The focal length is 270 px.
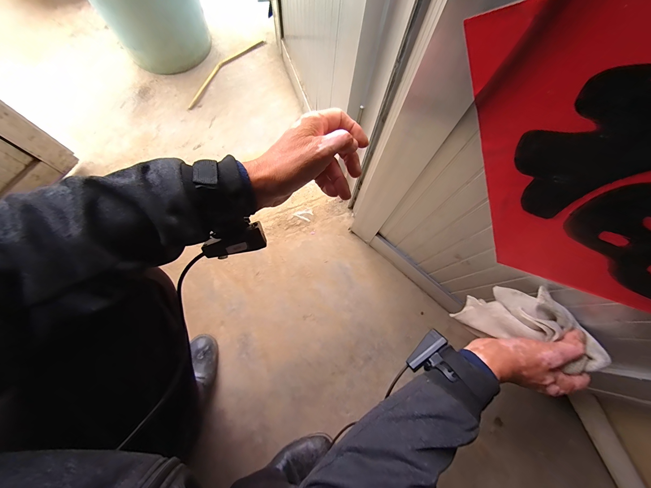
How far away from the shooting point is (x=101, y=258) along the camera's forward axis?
22.8cm

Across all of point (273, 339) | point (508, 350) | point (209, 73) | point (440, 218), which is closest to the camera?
point (508, 350)

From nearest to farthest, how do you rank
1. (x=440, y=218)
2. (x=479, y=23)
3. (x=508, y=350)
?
1. (x=479, y=23)
2. (x=508, y=350)
3. (x=440, y=218)

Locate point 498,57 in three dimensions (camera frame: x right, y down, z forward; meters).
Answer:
(0.137, -0.148, 0.217)

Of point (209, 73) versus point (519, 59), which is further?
point (209, 73)

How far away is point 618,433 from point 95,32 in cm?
175.7

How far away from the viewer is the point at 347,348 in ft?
2.136

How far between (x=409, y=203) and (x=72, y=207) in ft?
1.413

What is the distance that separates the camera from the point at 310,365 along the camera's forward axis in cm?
64.6

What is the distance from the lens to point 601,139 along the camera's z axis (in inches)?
8.57

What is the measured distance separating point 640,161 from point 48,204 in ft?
1.527

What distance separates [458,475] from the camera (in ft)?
2.032

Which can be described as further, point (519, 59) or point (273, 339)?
point (273, 339)

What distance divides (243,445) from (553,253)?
0.674m

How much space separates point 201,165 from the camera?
264 millimetres

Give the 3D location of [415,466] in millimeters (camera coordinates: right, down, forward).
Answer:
(98, 242, 298)

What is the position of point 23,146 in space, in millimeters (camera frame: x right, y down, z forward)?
(-705, -229, 641)

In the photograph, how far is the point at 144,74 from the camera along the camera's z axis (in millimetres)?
879

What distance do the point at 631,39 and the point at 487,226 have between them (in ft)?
0.768

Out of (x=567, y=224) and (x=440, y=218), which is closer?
(x=567, y=224)

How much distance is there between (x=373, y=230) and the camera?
0.625 m

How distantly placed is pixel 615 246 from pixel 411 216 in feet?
0.873

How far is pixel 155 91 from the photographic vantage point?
0.864m
